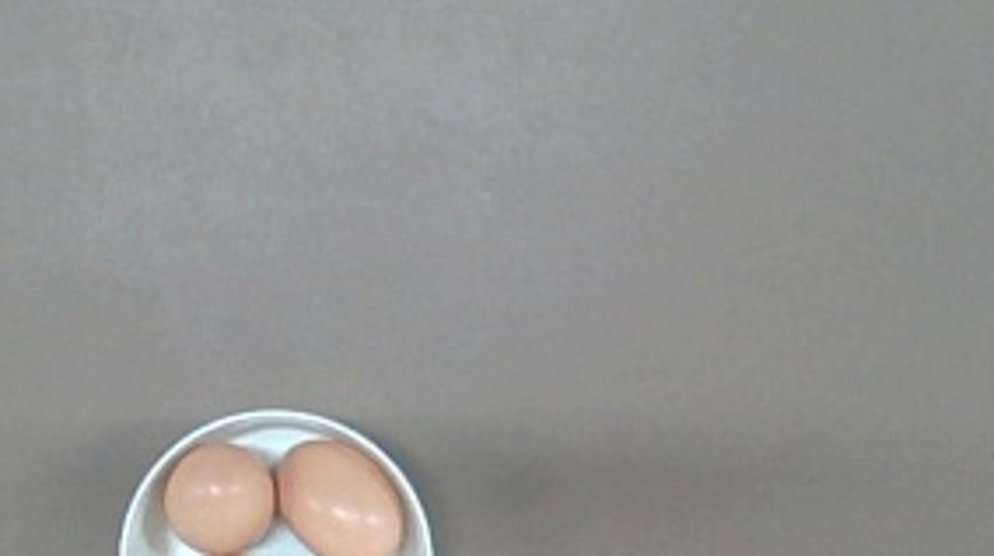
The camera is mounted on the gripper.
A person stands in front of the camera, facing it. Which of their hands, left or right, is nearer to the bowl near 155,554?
right
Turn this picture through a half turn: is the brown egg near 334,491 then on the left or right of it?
right
